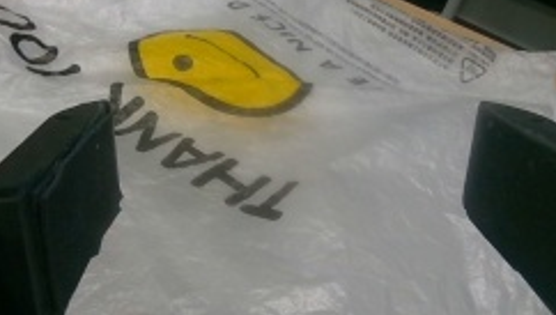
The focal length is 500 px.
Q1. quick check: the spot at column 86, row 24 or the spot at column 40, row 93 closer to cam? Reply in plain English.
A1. The spot at column 40, row 93 is closer to the camera.

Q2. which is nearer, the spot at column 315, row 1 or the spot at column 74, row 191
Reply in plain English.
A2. The spot at column 74, row 191, it seems.

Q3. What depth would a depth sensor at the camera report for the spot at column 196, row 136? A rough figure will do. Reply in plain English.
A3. 249 mm, roughly.

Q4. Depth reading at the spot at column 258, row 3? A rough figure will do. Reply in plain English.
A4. I'd say 364 mm.

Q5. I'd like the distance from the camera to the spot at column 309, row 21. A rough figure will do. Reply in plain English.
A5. Around 361 mm.

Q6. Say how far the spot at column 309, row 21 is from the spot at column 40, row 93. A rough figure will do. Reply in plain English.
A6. roughly 194 mm

